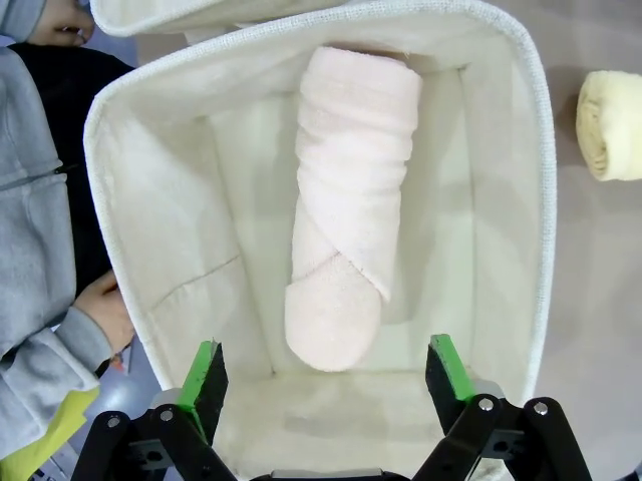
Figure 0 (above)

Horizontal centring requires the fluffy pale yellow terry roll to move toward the left.
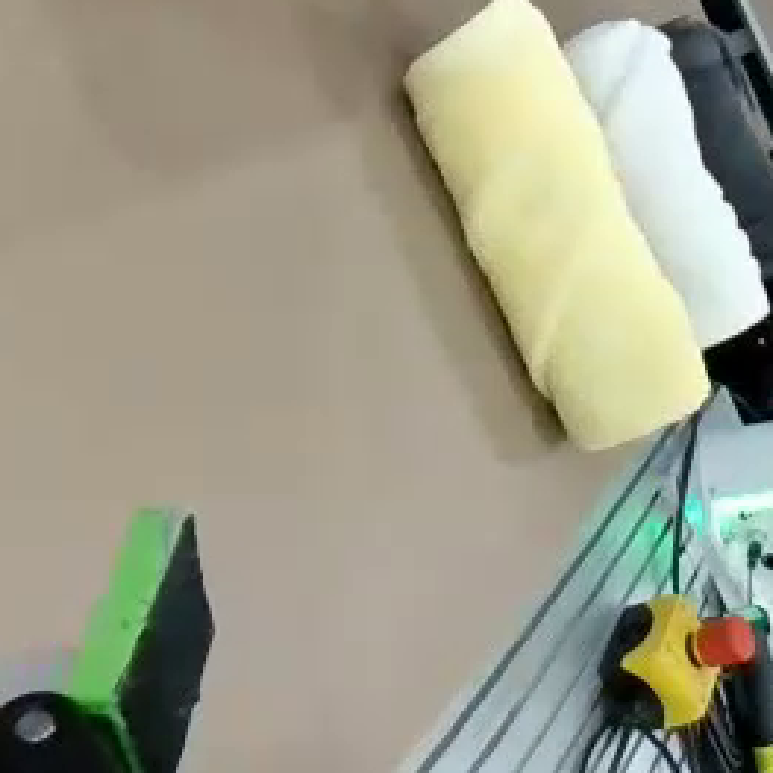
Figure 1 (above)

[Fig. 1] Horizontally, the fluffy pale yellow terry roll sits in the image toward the right.
